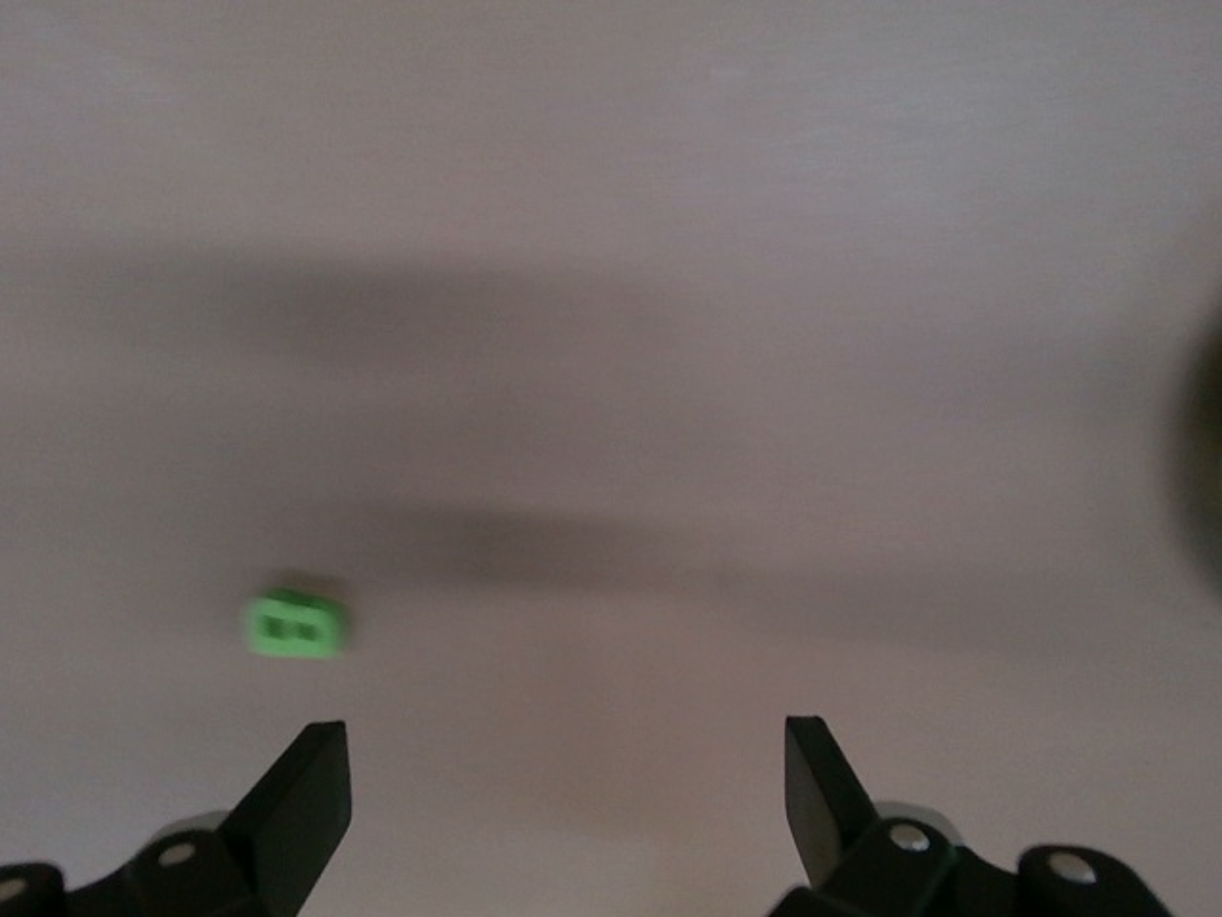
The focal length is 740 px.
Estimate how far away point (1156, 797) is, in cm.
31.2
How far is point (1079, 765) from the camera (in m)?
0.308
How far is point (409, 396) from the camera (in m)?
0.258
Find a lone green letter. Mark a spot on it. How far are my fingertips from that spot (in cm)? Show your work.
Where the fingertips would meet: at (566, 730), depth: about 16.4 cm
Lone green letter: at (296, 619), depth: about 27.7 cm
Ahead = object depth - fingertip depth = 27.7 - 16.4 = 11.3 cm
Right of the fingertips: about -10.9 cm
Down from the fingertips: about 0.0 cm
Straight-line distance = sqrt(ahead^2 + right^2 + down^2) = sqrt(11.3^2 + (-10.9)^2 + 0.0^2) = 15.7 cm
